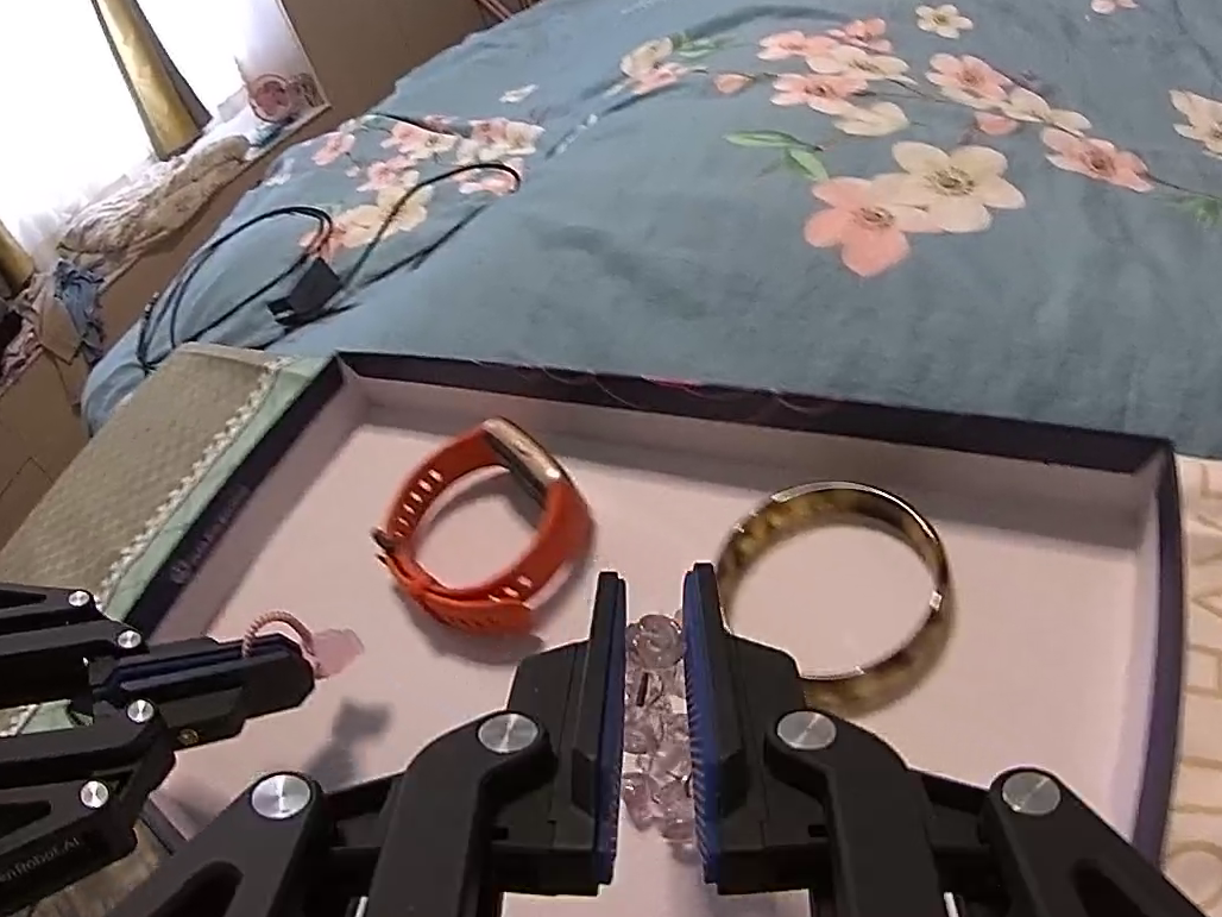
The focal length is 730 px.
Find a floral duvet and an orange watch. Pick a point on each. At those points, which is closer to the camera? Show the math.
Floral duvet: pixel (1031, 130), depth ≈ 45.1 cm
Orange watch: pixel (502, 602), depth ≈ 19.0 cm
Comparison: 19.0 < 45.1
Answer: orange watch
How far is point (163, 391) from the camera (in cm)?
39.3
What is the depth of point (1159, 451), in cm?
14.9
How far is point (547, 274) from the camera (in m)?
0.457
